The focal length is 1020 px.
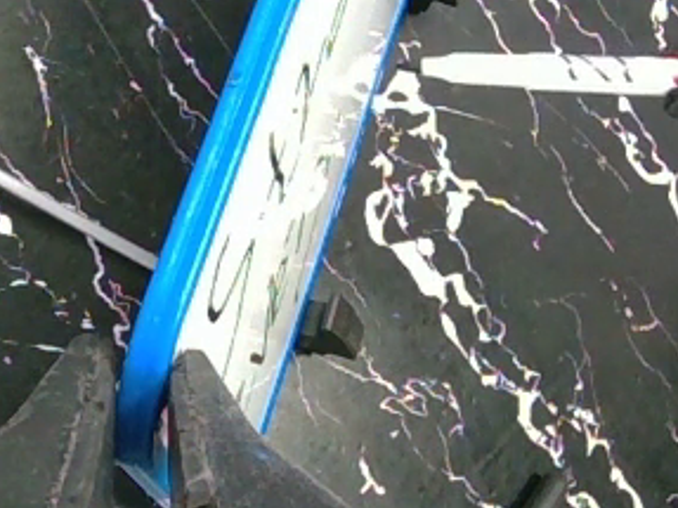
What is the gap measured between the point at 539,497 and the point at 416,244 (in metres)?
0.11

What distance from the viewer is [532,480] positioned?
1.404 ft

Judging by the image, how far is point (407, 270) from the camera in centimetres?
40.4

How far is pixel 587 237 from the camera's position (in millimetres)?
461

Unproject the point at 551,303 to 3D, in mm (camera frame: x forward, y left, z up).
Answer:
(446, -85, -20)

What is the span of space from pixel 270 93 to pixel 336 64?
0.06 metres

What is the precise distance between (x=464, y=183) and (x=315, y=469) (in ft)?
0.43

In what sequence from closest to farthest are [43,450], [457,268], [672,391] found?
1. [43,450]
2. [457,268]
3. [672,391]

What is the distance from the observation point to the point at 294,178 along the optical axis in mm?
195

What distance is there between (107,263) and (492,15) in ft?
0.68

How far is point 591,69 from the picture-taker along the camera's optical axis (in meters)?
0.29

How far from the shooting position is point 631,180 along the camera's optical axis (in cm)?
48.3

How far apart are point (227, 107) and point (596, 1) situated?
1.247 feet

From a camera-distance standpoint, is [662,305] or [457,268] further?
[662,305]

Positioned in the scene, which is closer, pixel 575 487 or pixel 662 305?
pixel 575 487

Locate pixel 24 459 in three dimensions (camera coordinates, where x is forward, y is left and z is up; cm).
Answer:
(9.4, 3.0, -2.0)

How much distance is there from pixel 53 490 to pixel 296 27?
0.09m

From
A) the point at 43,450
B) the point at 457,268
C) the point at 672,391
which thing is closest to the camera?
the point at 43,450

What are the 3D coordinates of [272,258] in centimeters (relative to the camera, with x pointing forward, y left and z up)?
(20.1, 1.4, -0.1)

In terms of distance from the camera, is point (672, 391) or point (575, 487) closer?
point (575, 487)

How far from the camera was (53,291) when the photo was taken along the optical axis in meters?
0.32

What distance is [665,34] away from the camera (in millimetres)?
508

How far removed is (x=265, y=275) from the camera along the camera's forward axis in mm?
197
